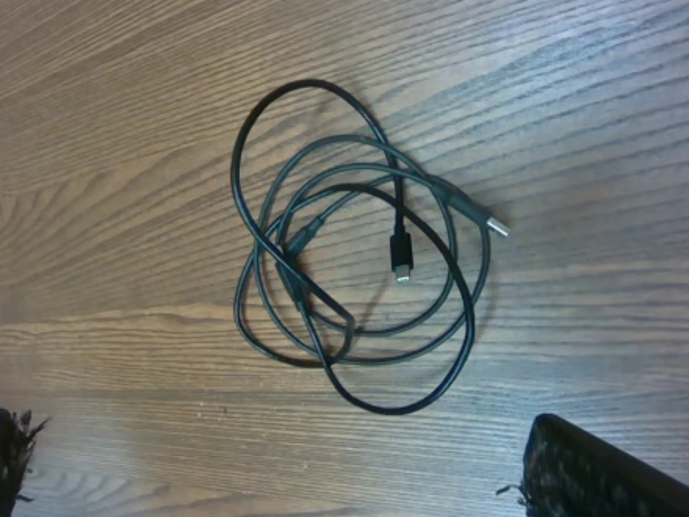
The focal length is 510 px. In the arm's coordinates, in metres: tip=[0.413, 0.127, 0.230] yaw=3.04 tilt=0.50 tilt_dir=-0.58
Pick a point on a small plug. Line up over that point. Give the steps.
Small plug: at (401, 246)
Going straight down, the gripper lands at: (455, 238)
Gap right in the image ≈ -0.030 m
Gap up in the image ≈ -0.005 m
Image right, in the arm's axes = (cos(yaw), sin(yaw)) = (cos(3.04), sin(3.04)) = (-0.995, 0.101)
Image up, in the arm's axes = (-sin(yaw), cos(yaw)) = (-0.101, -0.995)
Move = gap right × image right + gap up × image up = -0.030 × (-0.995, 0.101) + (-0.005) × (-0.101, -0.995) = (0.030, 0.002) m
Target = tip + move = (0.413, 0.127) + (0.030, 0.002) = (0.443, 0.129) m
Length of the move = √(0.030² + 0.002²) = 0.030 m
Lined up before the move (within 0.02 m)? 0.030 ≥ 0.02, so no
